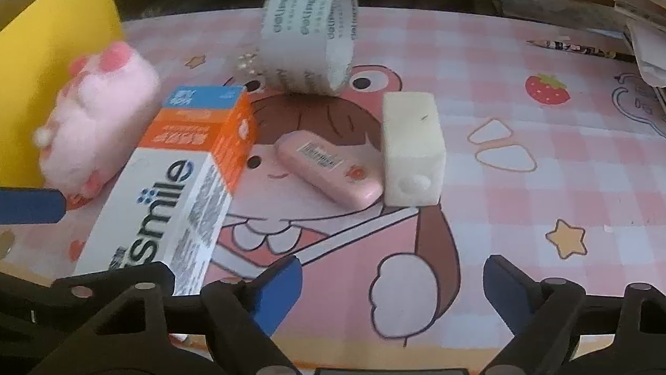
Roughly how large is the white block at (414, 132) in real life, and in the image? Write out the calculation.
Real size ≈ 6.4 cm
Edge pixels: (414, 92), (414, 207)
Apparent size = 207 - 92 = 115 px
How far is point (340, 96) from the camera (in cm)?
28.2
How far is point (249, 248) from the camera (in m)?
0.198
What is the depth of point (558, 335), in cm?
6.5
